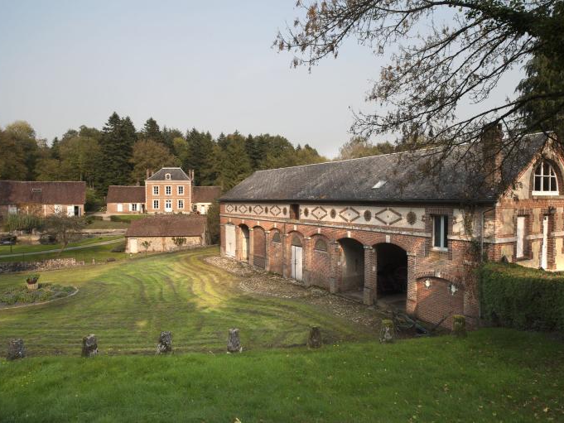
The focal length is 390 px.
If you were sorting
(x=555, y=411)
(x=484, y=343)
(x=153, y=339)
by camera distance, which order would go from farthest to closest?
(x=153, y=339) > (x=484, y=343) > (x=555, y=411)

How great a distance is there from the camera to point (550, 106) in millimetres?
12811

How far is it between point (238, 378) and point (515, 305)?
903cm

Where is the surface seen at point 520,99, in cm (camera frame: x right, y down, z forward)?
(552, -259, 890)

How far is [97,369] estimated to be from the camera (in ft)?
30.9

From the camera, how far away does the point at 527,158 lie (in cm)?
1447

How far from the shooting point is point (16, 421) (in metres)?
7.08

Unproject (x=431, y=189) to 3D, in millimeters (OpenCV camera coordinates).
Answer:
(6158, -883, 15898)

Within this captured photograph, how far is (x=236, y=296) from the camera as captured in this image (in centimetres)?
2172

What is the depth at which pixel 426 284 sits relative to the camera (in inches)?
640

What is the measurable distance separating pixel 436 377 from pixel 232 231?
87.2 ft

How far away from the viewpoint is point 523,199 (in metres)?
14.9

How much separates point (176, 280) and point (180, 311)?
7.66 metres

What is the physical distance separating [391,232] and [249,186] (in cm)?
1794

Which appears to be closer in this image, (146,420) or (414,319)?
(146,420)

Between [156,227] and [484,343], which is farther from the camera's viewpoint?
[156,227]

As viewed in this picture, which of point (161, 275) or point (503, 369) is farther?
point (161, 275)

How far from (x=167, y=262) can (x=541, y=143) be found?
88.3ft

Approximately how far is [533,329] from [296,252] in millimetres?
15093

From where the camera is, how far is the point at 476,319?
14.0 meters

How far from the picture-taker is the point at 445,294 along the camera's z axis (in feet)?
50.7

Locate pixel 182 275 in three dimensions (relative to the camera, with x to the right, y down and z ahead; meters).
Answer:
(-7.01, 4.51, 27.85)

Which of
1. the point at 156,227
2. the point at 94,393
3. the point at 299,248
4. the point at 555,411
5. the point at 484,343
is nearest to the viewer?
the point at 555,411
